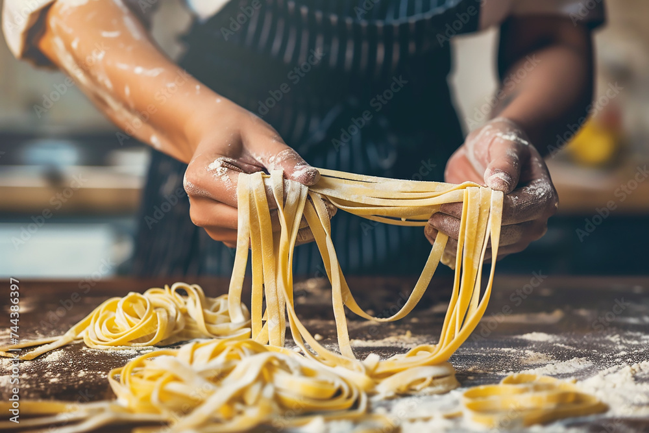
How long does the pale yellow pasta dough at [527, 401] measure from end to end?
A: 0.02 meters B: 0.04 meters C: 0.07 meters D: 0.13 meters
D
